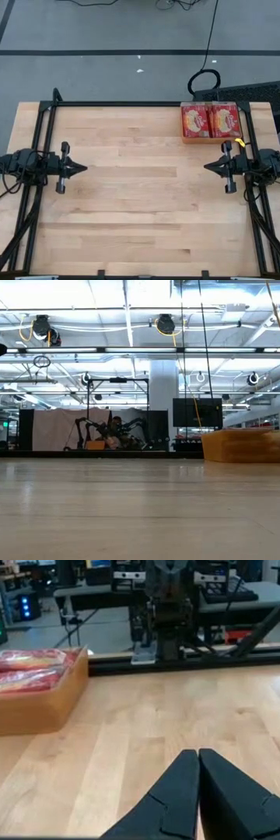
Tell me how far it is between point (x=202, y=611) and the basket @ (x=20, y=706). approximately 70.0cm
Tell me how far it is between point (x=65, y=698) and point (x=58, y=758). approximately 12.0cm
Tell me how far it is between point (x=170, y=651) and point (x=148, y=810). approximately 69.3cm
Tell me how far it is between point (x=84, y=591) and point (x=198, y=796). approximately 108.2cm
